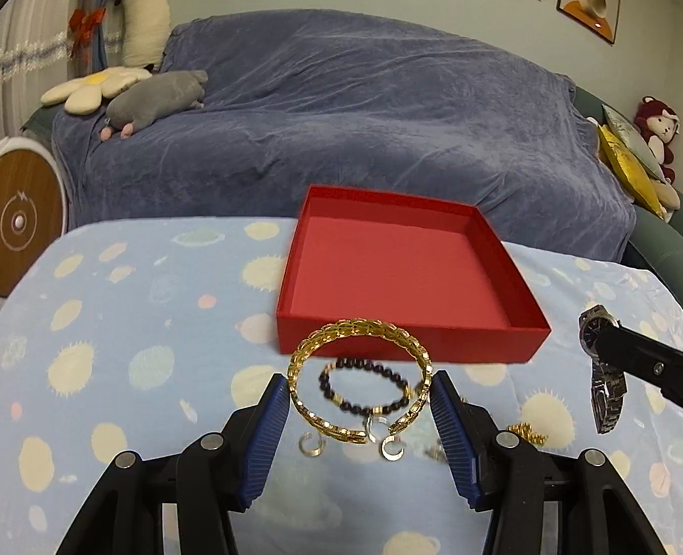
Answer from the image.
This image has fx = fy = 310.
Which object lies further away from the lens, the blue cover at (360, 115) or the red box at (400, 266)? blue cover
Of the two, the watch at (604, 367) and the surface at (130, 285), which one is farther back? surface at (130, 285)
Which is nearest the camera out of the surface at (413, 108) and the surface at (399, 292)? surface at (399, 292)
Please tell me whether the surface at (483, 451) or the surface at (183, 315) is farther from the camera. surface at (183, 315)
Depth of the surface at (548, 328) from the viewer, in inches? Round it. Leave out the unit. 9
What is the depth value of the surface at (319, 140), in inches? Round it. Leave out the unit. 32
